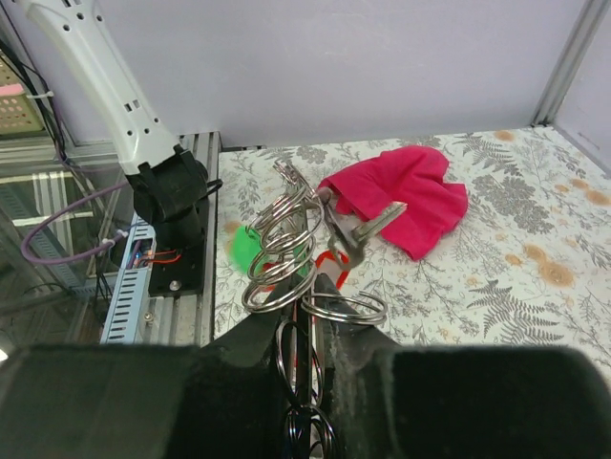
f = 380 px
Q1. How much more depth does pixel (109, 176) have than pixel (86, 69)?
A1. 14.2 inches

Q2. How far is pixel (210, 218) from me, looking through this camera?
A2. 23.2 inches

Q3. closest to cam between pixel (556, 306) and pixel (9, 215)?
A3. Pixel (556, 306)

